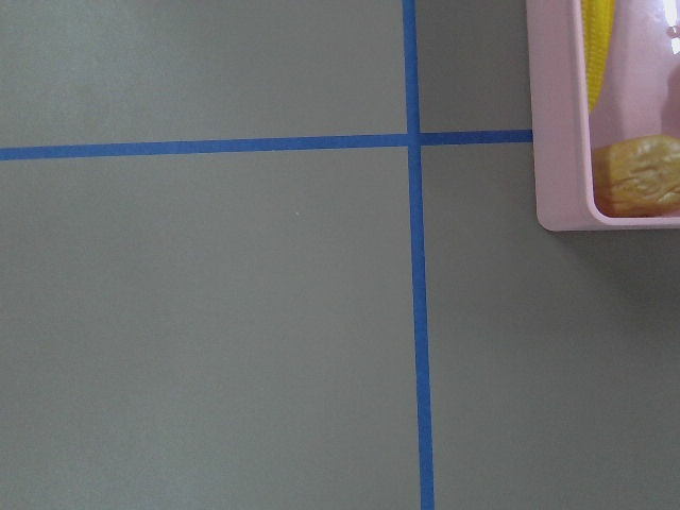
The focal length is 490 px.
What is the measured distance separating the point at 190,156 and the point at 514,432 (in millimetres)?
325

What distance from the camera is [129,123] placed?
1.289 ft

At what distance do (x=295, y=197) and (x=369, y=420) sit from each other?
0.587 feet

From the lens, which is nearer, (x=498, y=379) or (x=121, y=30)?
(x=498, y=379)

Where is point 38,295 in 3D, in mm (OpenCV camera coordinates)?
(-236, 30, 386)

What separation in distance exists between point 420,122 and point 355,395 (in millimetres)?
216

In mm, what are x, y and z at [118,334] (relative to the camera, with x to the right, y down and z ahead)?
(-171, 59, 382)

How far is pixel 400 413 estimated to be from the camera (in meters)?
0.37

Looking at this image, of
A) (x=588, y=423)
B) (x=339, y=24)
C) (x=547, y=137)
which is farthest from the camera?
(x=339, y=24)

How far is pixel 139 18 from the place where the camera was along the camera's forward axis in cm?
39.8

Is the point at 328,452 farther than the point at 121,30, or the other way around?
the point at 121,30

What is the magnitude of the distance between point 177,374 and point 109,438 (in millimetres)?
71

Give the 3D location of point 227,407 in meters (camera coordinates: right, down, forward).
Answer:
(-0.085, 0.114, 0.375)

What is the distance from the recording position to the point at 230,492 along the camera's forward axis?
37.1 cm

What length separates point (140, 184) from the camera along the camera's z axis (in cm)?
38.9

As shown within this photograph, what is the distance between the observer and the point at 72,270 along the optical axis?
38.6 cm

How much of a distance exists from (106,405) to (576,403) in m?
0.35

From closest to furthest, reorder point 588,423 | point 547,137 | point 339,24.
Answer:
point 547,137 → point 588,423 → point 339,24

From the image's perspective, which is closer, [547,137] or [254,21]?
[547,137]

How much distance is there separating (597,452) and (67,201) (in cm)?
44.8

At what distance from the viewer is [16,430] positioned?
0.38m

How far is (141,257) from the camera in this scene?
0.39 meters

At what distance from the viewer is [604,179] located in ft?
1.06
